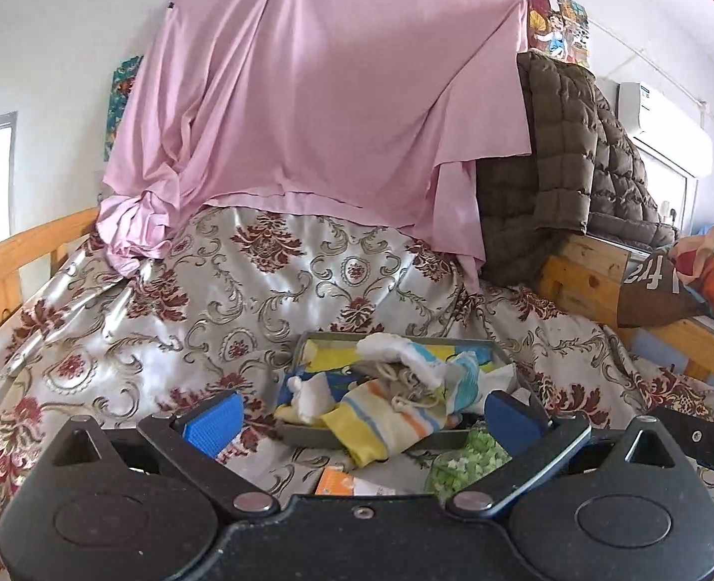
- point (503, 324) depth estimate: 76.2 centimeters
- point (607, 389) depth estimate: 46.5 centimeters
- point (446, 149) depth estimate: 92.7 centimeters
- point (619, 30) depth estimate: 118.5 centimeters
- point (578, 48) depth estimate: 117.4 centimeters
- point (256, 198) depth estimate: 88.7 centimeters
